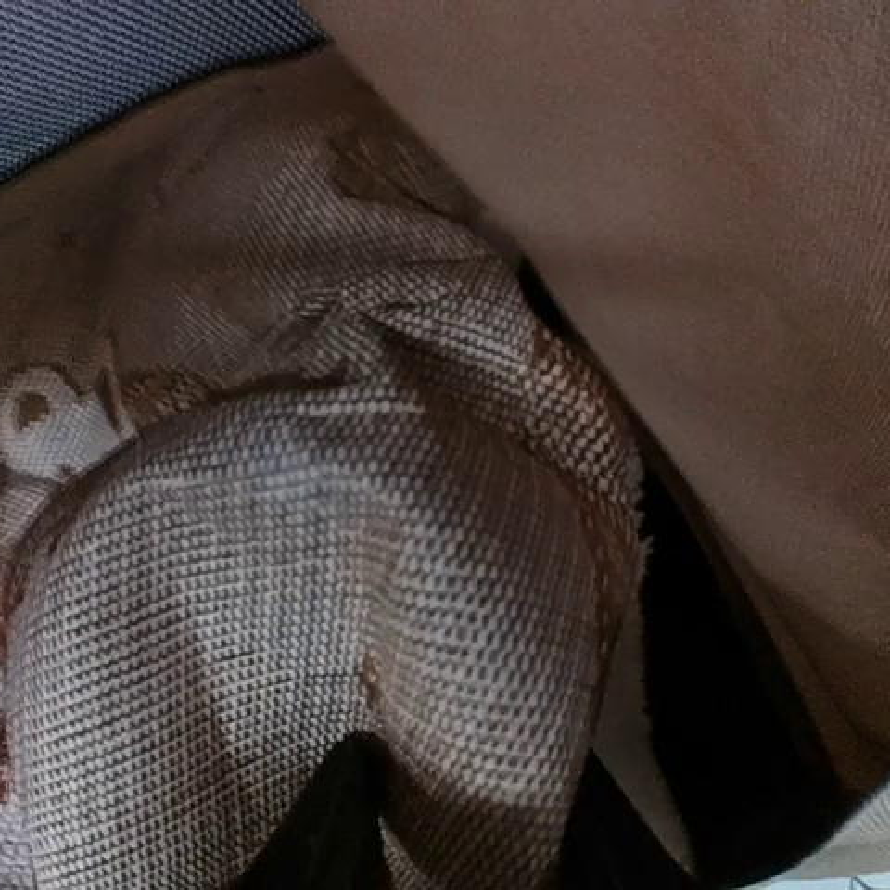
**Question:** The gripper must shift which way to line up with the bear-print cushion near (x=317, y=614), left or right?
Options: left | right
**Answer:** left

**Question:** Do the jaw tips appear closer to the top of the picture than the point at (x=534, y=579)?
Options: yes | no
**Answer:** no

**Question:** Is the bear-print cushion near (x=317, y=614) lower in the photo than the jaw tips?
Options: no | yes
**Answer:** no

